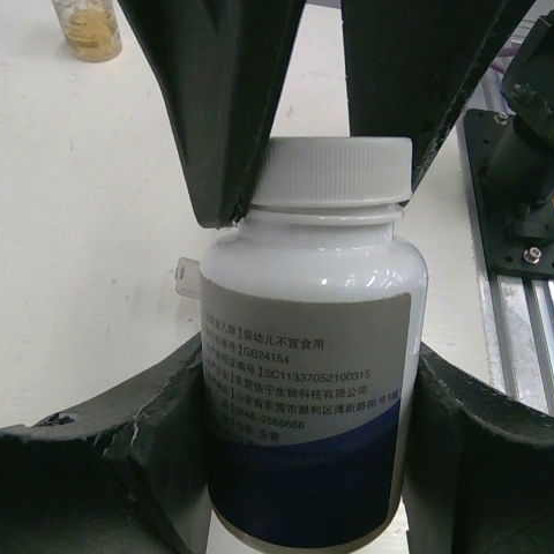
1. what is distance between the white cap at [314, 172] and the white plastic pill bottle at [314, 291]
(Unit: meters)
0.021
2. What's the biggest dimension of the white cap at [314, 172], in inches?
1.1
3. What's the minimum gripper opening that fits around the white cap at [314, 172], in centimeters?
1.2
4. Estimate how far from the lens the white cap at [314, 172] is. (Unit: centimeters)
8.0
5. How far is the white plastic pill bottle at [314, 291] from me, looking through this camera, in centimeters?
8.0
